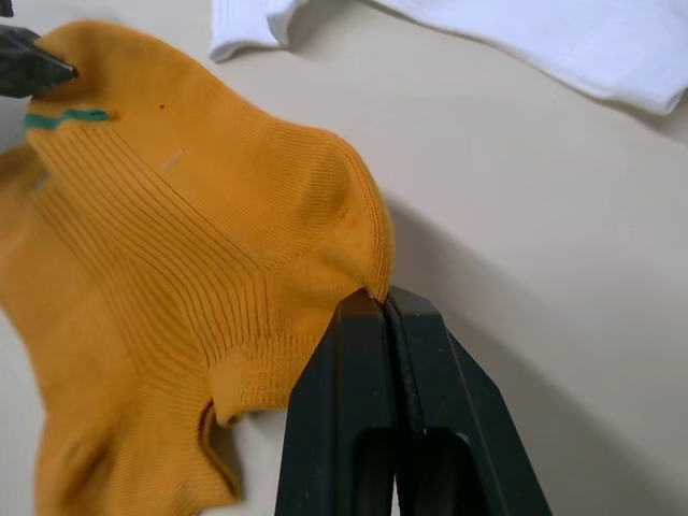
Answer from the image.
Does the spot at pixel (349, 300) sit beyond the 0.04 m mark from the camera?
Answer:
Yes
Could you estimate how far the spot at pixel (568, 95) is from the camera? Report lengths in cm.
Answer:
15 cm from the camera.
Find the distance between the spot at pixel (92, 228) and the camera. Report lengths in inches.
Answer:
Roughly 7 in from the viewpoint.
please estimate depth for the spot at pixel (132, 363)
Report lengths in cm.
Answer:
About 15 cm.
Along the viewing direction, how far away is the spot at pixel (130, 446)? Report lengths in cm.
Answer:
Approximately 14 cm.
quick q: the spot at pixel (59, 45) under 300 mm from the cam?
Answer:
Yes
